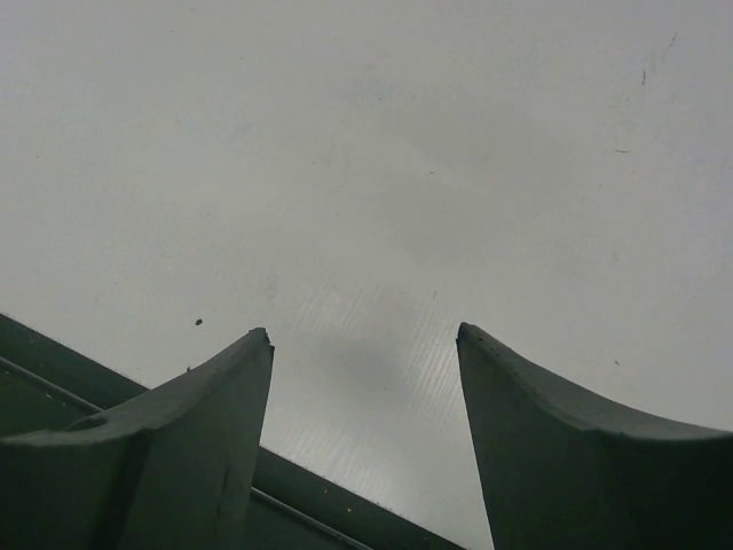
I need to know which of the point at [538, 419] and the point at [402, 375] is farther from the camera.
the point at [402, 375]

what depth is the point at [392, 40] at
~0.381 m

Looking at this photo, what's the depth of the point at [97, 213]?
~0.369 m

how far the point at [424, 434] from the point at [392, 40]
~0.328 m

how far the point at [520, 370] from the point at [222, 229]
~0.312 m

